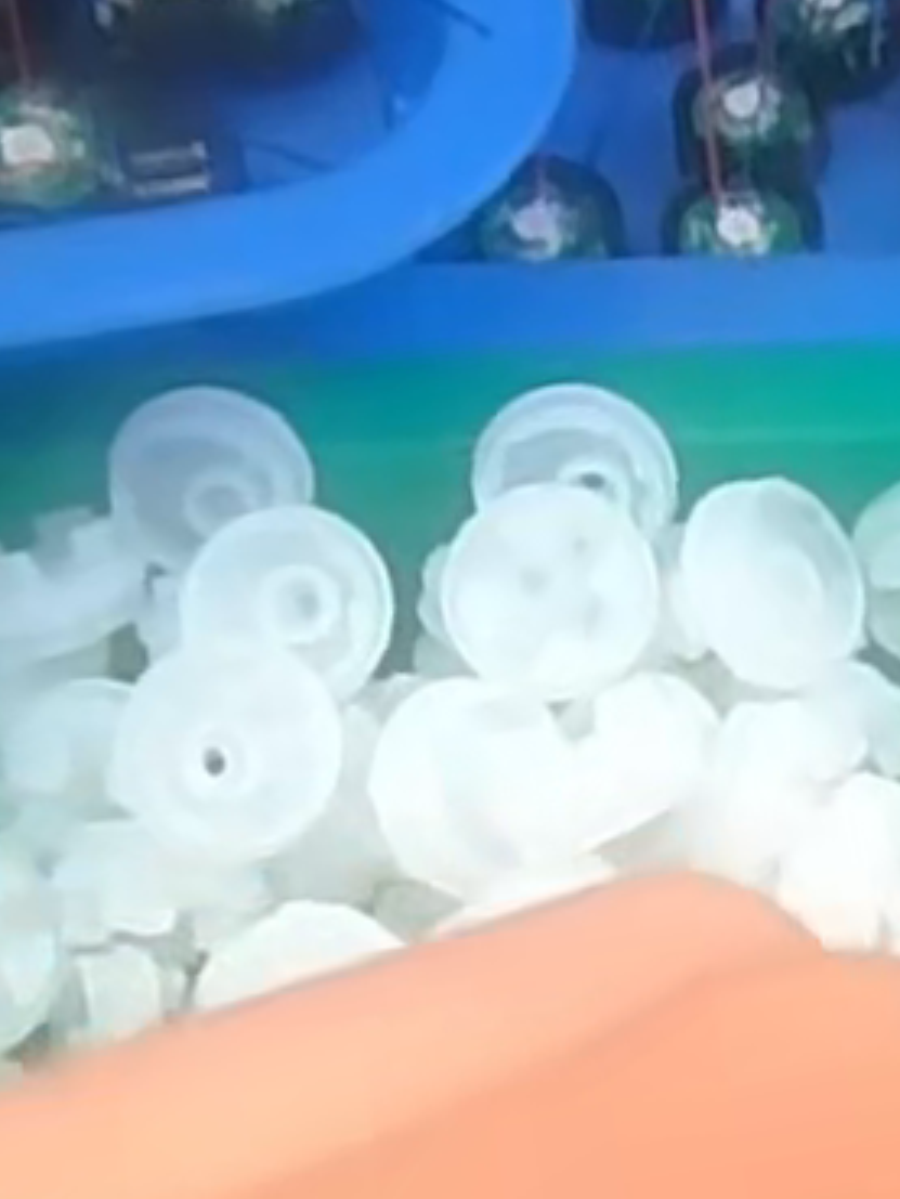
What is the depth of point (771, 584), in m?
0.22
